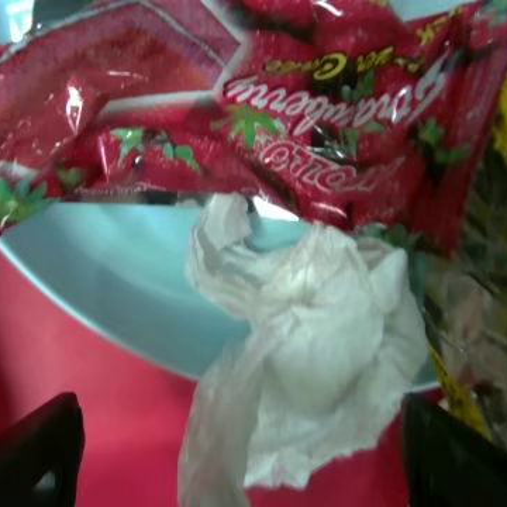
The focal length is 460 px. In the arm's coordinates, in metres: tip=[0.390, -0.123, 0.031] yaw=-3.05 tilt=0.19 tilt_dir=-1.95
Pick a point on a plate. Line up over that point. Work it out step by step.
Plate: pixel (99, 252)
Going straight down, the gripper lands at: (241, 416)
Error right in the image ≈ -0.032 m
Error up in the image ≈ 0.028 m
Image right, in the arm's axes = (cos(yaw), sin(yaw)) = (cos(-3.05), sin(-3.05)) = (-0.996, -0.091)
Image up, in the arm's axes = (-sin(yaw), cos(yaw)) = (0.091, -0.996)
Move = error right × image right + error up × image up = -0.032 × (-0.996, -0.091) + 0.028 × (0.091, -0.996) = (0.034, -0.025) m
Goal = tip + move = (0.390, -0.123) + (0.034, -0.025) = (0.424, -0.148) m
Distance to move = √(0.034² + (-0.025)²) = 0.042 m
Lined up before the move (within 0.02 m)? 0.042 ≥ 0.02, so no
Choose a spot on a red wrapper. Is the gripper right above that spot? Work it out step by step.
Red wrapper: pixel (299, 104)
Going straight down, the gripper lands at: (241, 416)
Error right in the image ≈ 0.011 m
Error up in the image ≈ 0.061 m
Image right, in the arm's axes = (cos(yaw), sin(yaw)) = (cos(-3.05), sin(-3.05)) = (-0.996, -0.091)
Image up, in the arm's axes = (-sin(yaw), cos(yaw)) = (0.091, -0.996)
Move = error right × image right + error up × image up = 0.011 × (-0.996, -0.091) + 0.061 × (0.091, -0.996) = (-0.005, -0.062) m
Goal = tip + move = (0.390, -0.123) + (-0.005, -0.062) = (0.385, -0.185) m
Distance to move = √((-0.005)² + (-0.062)²) = 0.062 m
Lined up (within 0.02 m)? 0.062 ≥ 0.02, so no
